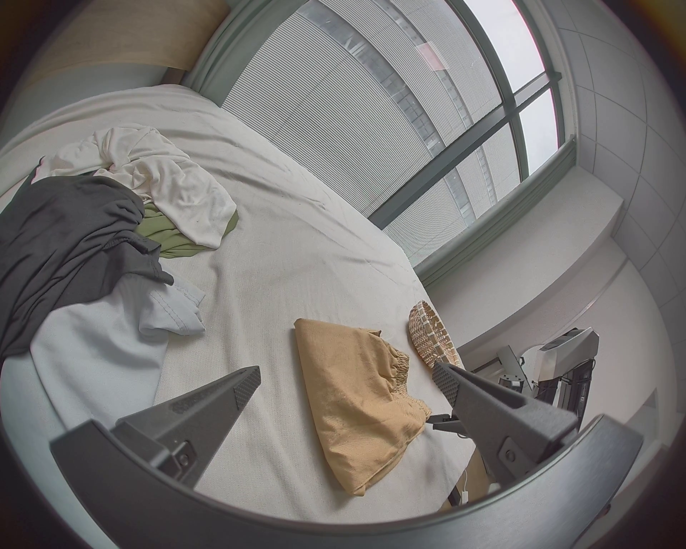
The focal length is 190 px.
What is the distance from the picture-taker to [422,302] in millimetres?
644

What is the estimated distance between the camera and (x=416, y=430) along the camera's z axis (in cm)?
23.2

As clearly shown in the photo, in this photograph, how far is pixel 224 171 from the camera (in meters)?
0.362

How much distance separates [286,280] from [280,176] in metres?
0.463

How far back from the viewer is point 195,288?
0.626 feet

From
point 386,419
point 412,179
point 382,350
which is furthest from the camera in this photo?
point 412,179

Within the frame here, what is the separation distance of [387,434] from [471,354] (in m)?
2.438

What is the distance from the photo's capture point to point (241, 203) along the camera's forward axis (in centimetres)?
35.4

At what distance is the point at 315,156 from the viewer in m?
1.038

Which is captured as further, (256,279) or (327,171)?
(327,171)

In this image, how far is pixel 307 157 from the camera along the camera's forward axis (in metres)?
1.026

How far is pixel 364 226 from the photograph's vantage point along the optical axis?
3.550 ft

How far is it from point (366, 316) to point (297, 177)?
25.68 inches

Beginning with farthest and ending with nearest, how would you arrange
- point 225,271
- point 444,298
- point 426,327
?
point 444,298 > point 426,327 > point 225,271

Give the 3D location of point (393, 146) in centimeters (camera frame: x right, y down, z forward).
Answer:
(35.3, -88.2, 109.0)

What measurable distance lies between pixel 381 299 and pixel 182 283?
0.526 meters

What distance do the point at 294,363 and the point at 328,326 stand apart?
0.074 metres

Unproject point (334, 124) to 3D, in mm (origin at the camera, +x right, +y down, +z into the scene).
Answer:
(-43, -906, 927)

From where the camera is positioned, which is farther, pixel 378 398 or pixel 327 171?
pixel 327 171

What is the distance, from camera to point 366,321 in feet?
1.449

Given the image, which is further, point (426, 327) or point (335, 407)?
point (426, 327)

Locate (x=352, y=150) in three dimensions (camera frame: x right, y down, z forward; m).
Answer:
(0.070, -0.810, 1.065)

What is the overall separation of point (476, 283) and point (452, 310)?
1.273 feet
